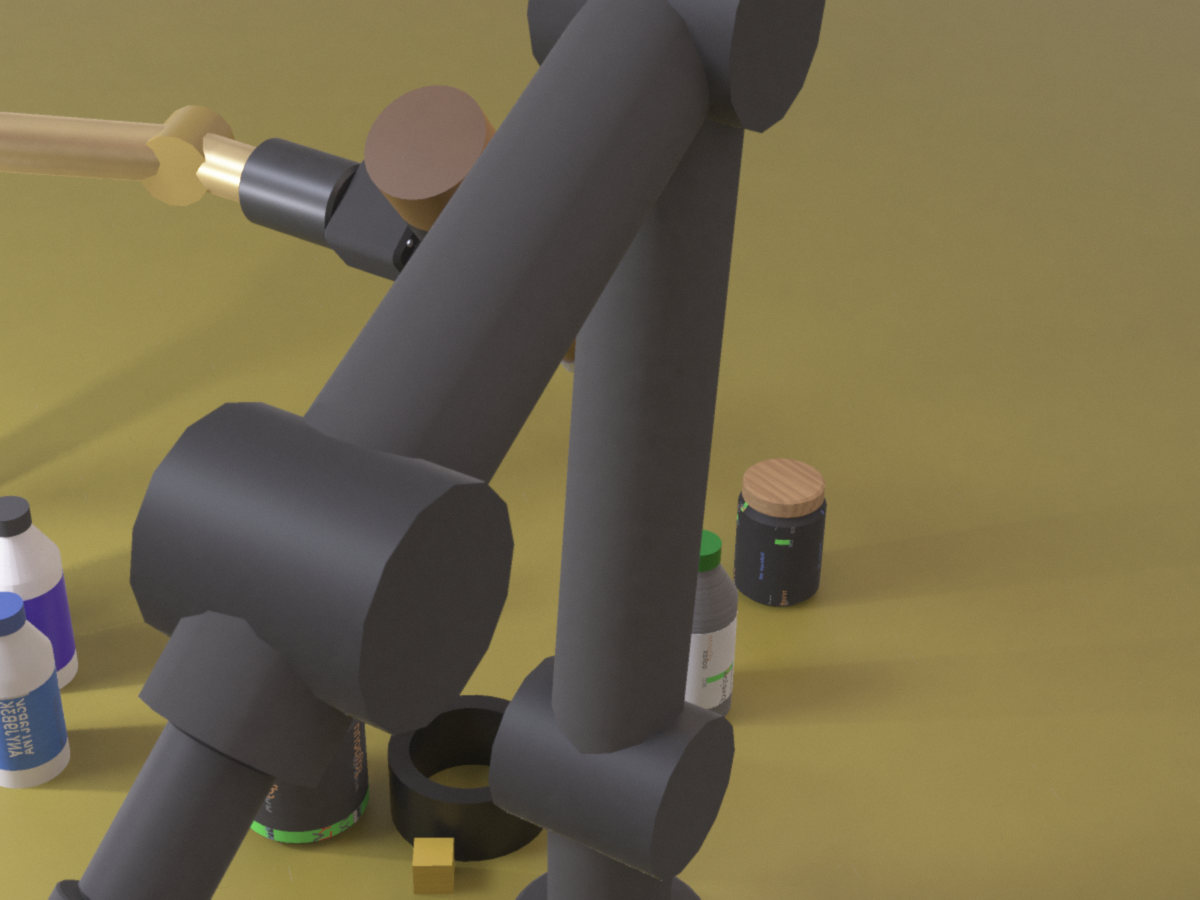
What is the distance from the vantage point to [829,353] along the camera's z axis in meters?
1.743

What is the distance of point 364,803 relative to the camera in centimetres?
122.2

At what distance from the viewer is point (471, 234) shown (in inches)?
28.73

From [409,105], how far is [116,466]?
1.819ft

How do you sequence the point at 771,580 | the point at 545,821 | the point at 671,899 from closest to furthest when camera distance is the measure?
1. the point at 545,821
2. the point at 671,899
3. the point at 771,580

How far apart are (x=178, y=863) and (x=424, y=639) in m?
0.112

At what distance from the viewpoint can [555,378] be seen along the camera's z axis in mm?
1699

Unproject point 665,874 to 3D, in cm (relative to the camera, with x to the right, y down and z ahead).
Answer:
(3.4, 22.2, 101.5)

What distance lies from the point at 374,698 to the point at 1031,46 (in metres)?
1.956

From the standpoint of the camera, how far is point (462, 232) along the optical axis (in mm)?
731

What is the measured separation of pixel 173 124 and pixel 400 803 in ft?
1.650

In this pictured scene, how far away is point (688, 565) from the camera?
95.9 cm

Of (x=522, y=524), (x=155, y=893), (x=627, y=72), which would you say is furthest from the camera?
(x=522, y=524)

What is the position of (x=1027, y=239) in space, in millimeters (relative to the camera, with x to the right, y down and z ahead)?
(429, -211, 1947)

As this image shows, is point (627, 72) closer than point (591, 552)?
Yes

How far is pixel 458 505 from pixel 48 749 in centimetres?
68.5

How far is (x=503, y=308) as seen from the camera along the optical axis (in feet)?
2.340

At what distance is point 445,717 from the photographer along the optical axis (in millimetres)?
1245

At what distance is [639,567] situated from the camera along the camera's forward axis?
94.4cm

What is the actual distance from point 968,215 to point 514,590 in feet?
2.592

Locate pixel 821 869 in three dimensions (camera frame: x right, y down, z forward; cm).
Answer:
(13.6, 25.8, 119.5)

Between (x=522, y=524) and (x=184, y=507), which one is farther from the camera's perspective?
(x=522, y=524)

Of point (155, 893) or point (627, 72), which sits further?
point (627, 72)
